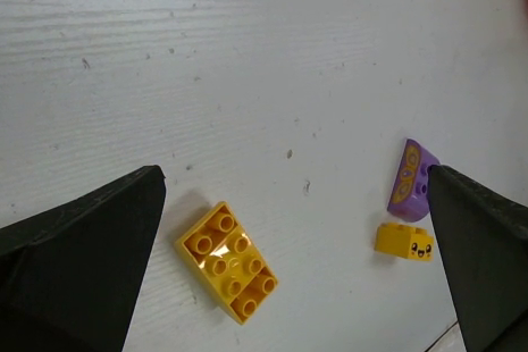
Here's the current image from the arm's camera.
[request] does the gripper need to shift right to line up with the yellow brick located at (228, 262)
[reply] No.
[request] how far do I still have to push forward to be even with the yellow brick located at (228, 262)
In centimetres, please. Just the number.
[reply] 1.1
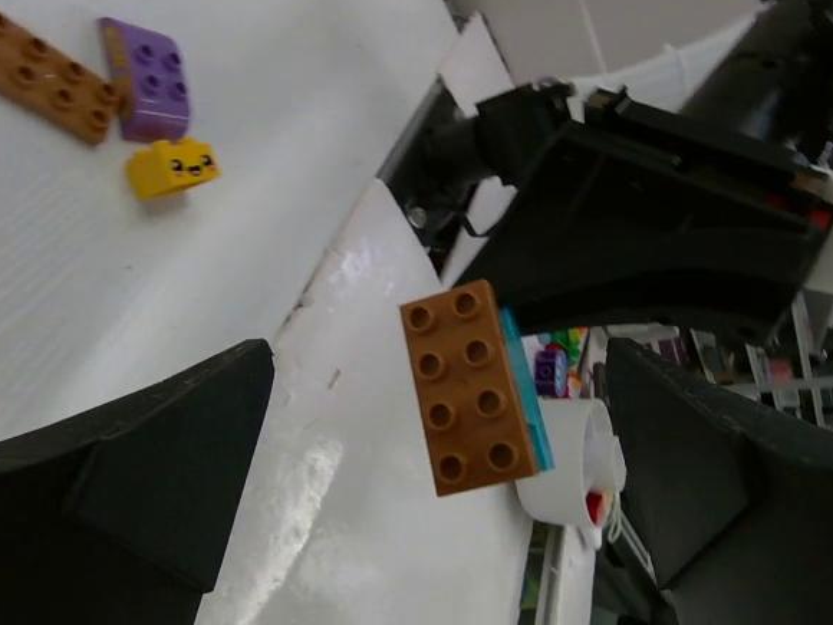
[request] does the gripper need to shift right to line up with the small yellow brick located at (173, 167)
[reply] No.
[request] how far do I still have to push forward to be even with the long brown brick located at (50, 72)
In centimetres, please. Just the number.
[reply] 15.7
